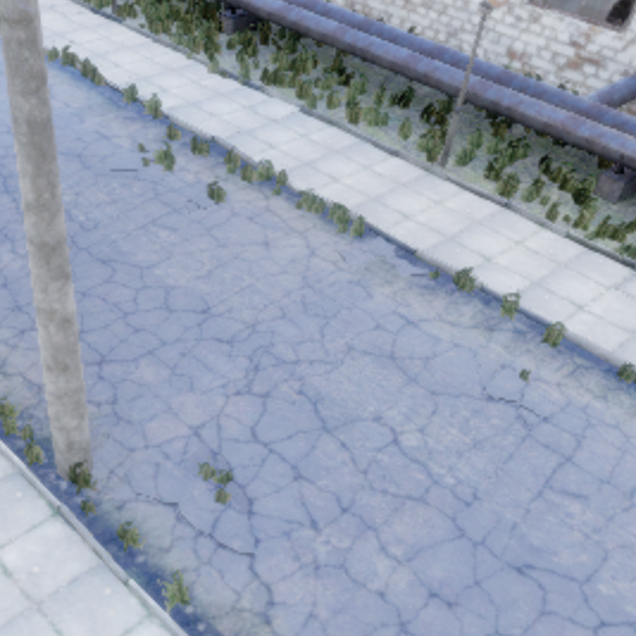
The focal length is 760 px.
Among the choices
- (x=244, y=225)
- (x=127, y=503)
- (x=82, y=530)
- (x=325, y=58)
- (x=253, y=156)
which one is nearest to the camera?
(x=82, y=530)

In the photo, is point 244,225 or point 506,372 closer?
point 506,372

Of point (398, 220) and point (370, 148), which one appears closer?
point (398, 220)

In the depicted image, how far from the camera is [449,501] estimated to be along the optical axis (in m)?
10.6

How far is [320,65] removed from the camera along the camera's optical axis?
23.4 meters

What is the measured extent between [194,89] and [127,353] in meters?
11.0

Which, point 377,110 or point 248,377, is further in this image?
point 377,110

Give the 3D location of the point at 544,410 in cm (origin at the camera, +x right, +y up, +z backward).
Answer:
(346, -155, -1244)

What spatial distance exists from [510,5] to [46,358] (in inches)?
747

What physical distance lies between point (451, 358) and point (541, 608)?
190 inches

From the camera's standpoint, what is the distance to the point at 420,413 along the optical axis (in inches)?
474

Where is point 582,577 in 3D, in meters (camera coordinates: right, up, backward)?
(3.36, -3.39, -9.90)

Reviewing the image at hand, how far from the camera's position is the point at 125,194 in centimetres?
1632

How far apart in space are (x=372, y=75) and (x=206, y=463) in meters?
15.8

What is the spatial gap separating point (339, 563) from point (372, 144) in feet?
40.5

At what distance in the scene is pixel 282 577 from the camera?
9.15 metres

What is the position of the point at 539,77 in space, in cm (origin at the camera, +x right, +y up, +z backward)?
(574, 617, -2319)

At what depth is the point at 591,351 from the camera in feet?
45.5

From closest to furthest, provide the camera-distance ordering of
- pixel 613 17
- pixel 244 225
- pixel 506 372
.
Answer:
pixel 506 372
pixel 244 225
pixel 613 17

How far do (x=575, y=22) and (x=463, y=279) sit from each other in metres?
11.0

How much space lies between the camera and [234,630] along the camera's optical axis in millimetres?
8437

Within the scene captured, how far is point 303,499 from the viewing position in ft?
33.6

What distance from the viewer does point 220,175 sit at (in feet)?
57.4
